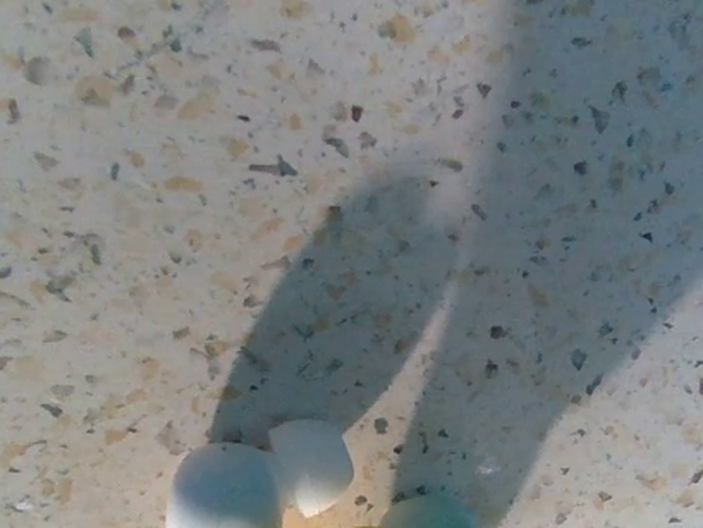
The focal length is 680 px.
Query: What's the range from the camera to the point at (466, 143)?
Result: 8.8 cm
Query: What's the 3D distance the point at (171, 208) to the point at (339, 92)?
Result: 2.5 cm
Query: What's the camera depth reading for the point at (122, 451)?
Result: 8.7 cm
